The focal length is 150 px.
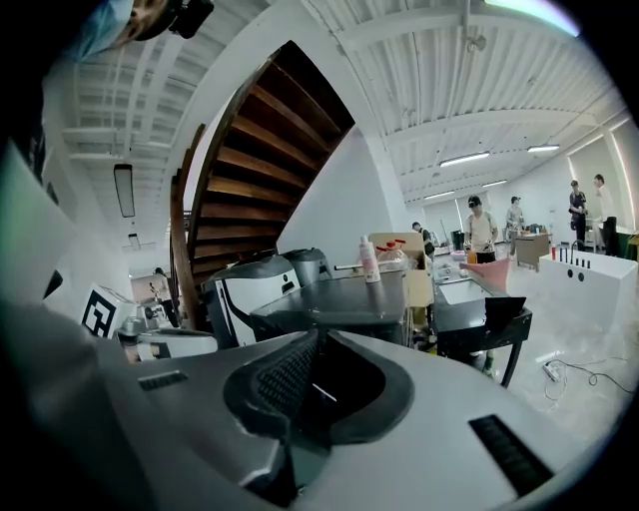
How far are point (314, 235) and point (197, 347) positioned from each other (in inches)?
76.07

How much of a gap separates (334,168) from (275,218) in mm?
1029

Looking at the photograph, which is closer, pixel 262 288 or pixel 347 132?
pixel 262 288

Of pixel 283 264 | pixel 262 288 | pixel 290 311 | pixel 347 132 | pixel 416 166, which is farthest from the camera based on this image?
pixel 416 166

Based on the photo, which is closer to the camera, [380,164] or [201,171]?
[201,171]

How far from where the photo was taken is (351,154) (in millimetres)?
1662

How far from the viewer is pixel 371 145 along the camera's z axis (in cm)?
164.2

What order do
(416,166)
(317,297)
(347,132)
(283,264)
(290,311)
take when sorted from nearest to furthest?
(290,311) < (317,297) < (283,264) < (347,132) < (416,166)

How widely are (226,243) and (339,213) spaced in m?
1.530

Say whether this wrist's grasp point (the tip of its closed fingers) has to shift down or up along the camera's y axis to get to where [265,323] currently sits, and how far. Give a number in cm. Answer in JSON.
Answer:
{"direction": "down", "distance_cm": 19.4}

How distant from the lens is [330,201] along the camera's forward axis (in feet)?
6.088

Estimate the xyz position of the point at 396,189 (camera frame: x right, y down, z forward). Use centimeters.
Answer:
(114.1, -105.4, 204.2)

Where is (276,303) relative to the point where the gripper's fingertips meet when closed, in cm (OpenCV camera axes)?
(-20.6, 16.0, 56.9)

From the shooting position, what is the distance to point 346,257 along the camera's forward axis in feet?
6.194

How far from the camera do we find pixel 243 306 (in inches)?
33.08

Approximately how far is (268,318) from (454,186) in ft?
20.569

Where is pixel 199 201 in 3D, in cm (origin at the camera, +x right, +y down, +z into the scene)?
(-104.4, -49.0, 103.7)

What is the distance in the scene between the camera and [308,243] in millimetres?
2079

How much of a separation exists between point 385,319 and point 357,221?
5.208 feet

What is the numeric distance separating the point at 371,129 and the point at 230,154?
1632 millimetres

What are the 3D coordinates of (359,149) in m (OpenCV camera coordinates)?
(0.477, -1.364, 1.618)

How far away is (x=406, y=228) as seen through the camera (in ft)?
6.635

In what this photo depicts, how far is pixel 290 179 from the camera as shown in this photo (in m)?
1.665

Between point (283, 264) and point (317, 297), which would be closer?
point (317, 297)

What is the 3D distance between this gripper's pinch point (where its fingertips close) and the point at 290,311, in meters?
0.459

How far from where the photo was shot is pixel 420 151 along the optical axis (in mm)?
2365

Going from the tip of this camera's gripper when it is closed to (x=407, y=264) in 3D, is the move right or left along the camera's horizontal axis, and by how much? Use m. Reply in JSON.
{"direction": "right", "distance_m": 0.618}
